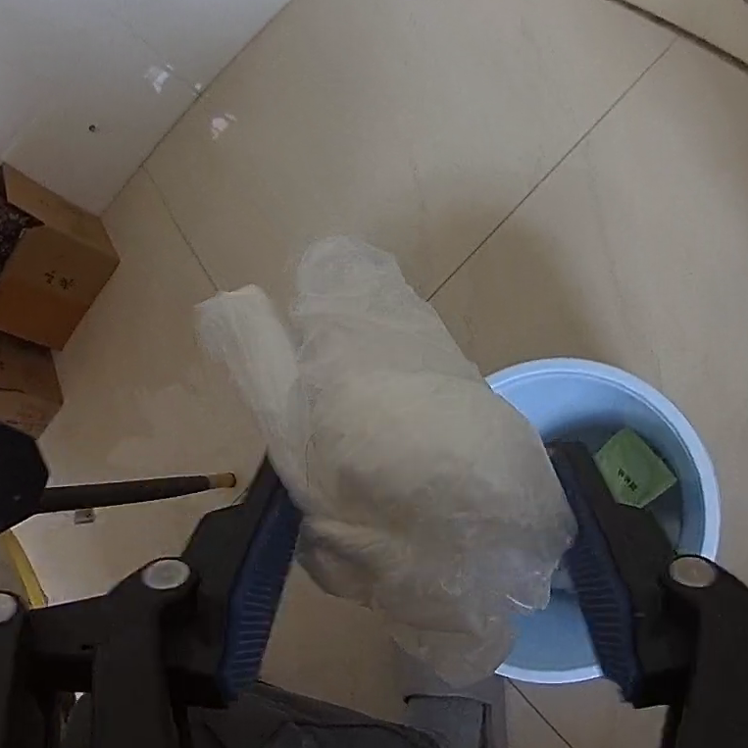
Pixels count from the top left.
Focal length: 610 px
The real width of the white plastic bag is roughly 1.5 inches.
